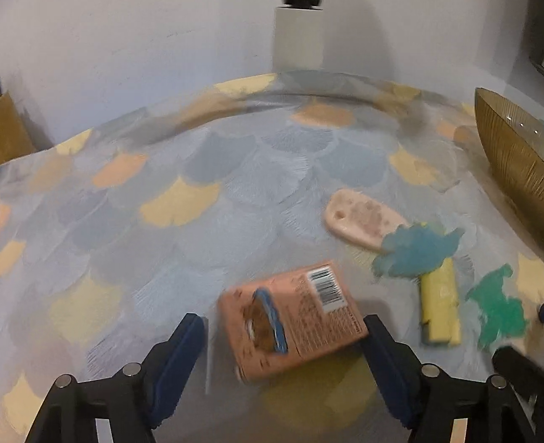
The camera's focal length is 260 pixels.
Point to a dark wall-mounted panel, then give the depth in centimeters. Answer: I can't spot any dark wall-mounted panel.
Report the depth value at the tabletop @ (x=207, y=170). Reply in plain English. Answer: The tabletop @ (x=207, y=170) sits about 18.2 cm away.
Depth to the pink box, please. Reply in plain English. Answer: Looks like 9.9 cm.
